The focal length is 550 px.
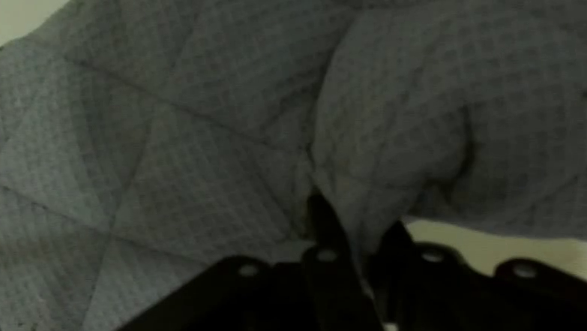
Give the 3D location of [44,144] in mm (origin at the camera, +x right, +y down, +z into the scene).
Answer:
(-76, -6, 162)

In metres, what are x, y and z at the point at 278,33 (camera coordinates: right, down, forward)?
(-0.004, -0.036, 0.151)

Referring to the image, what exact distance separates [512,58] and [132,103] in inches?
3.95

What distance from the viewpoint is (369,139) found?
0.131m

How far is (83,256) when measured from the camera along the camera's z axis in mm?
167

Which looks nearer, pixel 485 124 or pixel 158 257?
pixel 485 124

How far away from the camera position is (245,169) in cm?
15.9

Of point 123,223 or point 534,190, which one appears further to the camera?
point 123,223

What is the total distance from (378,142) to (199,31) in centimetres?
6.0

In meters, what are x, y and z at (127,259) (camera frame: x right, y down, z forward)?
(-0.052, 0.029, 0.166)

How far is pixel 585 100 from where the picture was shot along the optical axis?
0.400ft

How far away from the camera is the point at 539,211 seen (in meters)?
0.134

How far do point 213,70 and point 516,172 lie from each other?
8.2cm

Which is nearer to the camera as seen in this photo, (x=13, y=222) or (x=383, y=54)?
(x=383, y=54)

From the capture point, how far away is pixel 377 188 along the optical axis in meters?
0.134

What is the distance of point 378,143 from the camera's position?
5.10 inches

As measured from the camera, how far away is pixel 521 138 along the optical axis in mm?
127

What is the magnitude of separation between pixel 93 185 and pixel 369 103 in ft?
0.285

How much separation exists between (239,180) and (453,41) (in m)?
0.069

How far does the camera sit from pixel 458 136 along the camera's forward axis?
12.8 centimetres

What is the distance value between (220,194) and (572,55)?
94 mm
